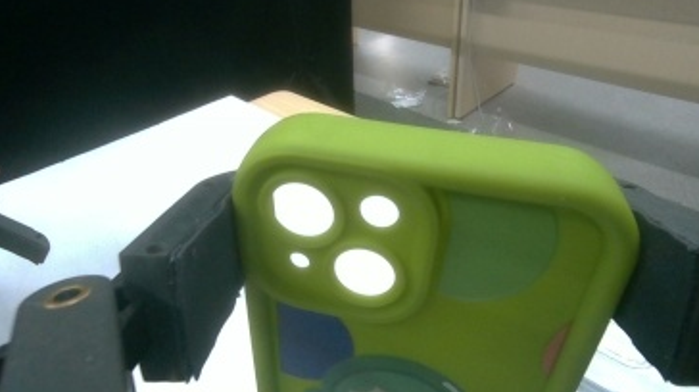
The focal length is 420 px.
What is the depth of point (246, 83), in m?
1.44
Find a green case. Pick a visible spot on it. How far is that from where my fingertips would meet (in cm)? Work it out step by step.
Where the fingertips would meet: at (405, 188), depth ≈ 11.2 cm
Green case: at (438, 245), depth ≈ 8.0 cm
Forward = object depth − fingertip depth = 8.0 − 11.2 = -3.2 cm
Right of the fingertips ≈ 0.4 cm
Down from the fingertips ≈ 0.9 cm
Straight-line distance = √(forward² + right² + down²) = √((-3.2)² + 0.4² + 0.9²) = 3.3 cm
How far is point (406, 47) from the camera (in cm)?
277.9
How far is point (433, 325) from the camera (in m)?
0.09
